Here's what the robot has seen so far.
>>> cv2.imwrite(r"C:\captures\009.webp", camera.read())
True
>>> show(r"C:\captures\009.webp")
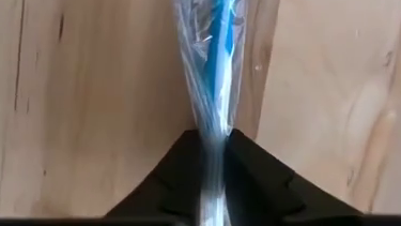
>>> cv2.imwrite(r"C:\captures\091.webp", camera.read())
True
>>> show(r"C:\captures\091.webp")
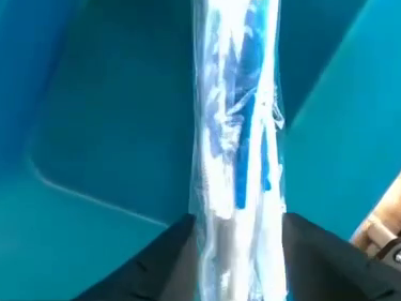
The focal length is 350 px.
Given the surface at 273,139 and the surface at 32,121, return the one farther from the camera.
surface at 32,121
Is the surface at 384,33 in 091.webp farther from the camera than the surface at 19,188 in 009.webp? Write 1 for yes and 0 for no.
1
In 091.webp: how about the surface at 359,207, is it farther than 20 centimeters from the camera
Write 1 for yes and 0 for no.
0
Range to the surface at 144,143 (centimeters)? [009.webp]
10.2
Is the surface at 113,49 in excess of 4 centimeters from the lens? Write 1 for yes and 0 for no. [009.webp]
1
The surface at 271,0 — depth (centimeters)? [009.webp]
9.6
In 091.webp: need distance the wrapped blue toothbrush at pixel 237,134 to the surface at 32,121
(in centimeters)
10.0
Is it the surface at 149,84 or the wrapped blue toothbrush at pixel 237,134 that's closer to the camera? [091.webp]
wrapped blue toothbrush at pixel 237,134
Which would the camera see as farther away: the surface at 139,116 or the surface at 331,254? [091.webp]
surface at 139,116
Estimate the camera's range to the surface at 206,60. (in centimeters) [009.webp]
9.1
